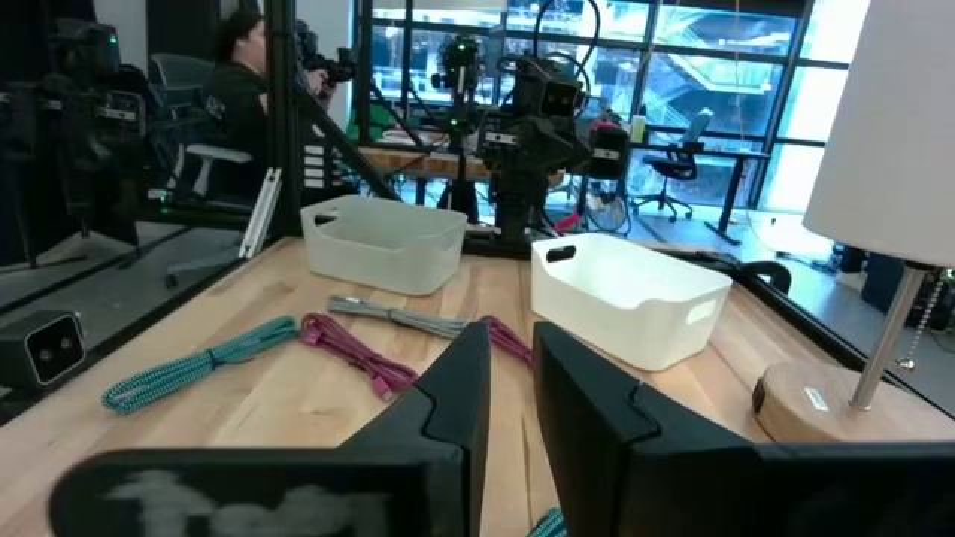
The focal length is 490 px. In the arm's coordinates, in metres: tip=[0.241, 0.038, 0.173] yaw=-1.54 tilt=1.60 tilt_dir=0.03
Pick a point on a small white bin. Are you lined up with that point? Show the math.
Small white bin: pixel (642, 325)
Going straight down, the gripper lands: below the picture
Offset right in the picture ≈ 0.155 m
Offset up in the picture ≈ 0.322 m
Picture right, in the arm's axes = (cos(yaw), sin(yaw)) = (cos(-1.54), sin(-1.54)) = (0.031, -1.000)
Picture up, in the arm's axes = (-sin(yaw), cos(yaw)) = (1.000, 0.031)
Move = offset right · picture right + offset up · picture up = 0.155 · (0.031, -1.000) + 0.322 · (1.000, 0.031) = (0.327, -0.145) m
New position = tip + move = (0.241, 0.038) + (0.327, -0.145) = (0.568, -0.107) m
Length of the move = √(0.327² + (-0.145)²) = 0.358 m
Lined up (within 0.02 m)? 0.358 ≥ 0.02, so no
